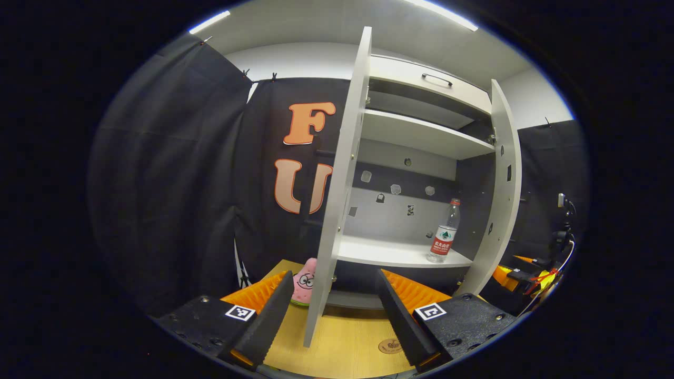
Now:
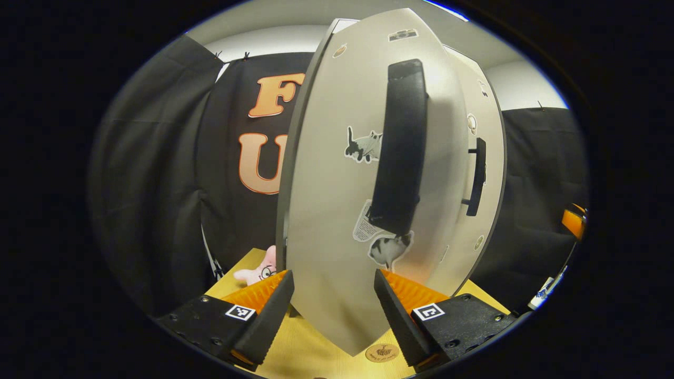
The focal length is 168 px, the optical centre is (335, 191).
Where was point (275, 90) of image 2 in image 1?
[306, 119]
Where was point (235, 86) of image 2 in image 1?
[266, 109]
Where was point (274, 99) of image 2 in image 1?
[306, 127]
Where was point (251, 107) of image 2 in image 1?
[286, 134]
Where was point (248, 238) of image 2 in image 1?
[279, 251]
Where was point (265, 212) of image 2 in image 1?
[296, 230]
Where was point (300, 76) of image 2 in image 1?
[329, 105]
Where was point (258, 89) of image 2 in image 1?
[290, 115]
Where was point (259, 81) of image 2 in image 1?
[290, 107]
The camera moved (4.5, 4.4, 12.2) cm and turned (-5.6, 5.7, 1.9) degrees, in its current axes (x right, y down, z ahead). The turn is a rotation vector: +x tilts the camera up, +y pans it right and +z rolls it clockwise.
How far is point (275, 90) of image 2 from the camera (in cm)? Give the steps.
Match in image 1: (306, 119)
Lens distortion: too large to triangulate
Depth ≈ 68.0 cm
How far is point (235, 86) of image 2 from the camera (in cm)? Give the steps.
Match in image 1: (266, 109)
Lens distortion: too large to triangulate
Depth ≈ 65.3 cm
